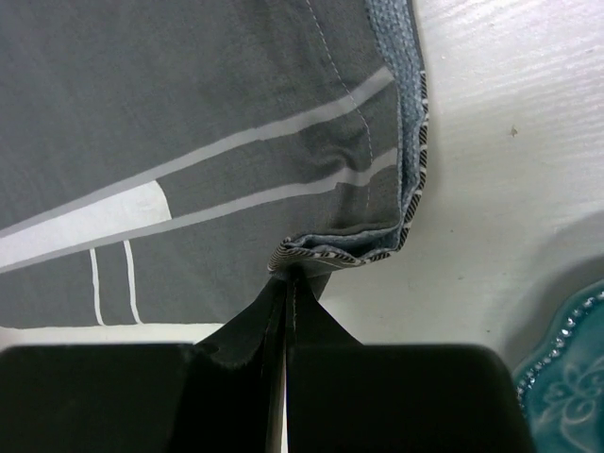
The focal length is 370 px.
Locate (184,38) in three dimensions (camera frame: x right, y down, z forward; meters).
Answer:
(-0.055, -0.088, 0.170)

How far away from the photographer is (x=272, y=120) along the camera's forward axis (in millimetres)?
167

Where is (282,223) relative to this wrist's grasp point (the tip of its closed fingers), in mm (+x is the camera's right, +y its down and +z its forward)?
(-5, -22, 38)

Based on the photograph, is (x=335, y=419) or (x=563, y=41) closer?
(x=335, y=419)

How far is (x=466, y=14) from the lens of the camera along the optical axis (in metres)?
0.125

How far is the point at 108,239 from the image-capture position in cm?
26.8

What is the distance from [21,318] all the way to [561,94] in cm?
47.7

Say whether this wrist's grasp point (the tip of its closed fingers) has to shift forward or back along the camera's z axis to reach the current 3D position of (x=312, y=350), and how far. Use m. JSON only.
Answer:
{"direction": "back", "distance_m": 0.115}

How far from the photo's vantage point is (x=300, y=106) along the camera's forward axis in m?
0.157

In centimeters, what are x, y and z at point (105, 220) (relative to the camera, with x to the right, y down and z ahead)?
(-14.0, -0.6, 26.1)

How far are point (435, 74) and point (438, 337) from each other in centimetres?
11.7

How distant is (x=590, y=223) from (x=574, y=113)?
40 millimetres

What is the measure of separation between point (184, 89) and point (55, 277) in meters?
0.240

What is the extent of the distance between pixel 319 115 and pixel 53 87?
182 millimetres

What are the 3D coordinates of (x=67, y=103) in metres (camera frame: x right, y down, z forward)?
(-0.146, -0.078, 0.228)

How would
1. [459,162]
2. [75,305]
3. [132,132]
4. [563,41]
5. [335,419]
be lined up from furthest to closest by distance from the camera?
[75,305]
[132,132]
[459,162]
[563,41]
[335,419]

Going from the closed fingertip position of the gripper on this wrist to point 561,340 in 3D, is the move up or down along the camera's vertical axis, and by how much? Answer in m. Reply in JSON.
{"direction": "down", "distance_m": 0.021}

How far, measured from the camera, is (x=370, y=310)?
189 mm

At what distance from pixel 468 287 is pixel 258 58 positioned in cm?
13.3

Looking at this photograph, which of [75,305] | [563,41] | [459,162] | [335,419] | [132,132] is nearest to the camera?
[335,419]

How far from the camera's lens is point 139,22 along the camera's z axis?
17.8cm

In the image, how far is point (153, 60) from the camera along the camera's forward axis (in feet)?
0.606

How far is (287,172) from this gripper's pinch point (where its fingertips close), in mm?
52

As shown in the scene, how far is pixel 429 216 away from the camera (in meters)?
0.156

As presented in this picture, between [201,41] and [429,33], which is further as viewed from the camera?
[201,41]

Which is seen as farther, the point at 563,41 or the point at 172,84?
the point at 172,84

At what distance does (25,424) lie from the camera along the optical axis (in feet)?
0.098
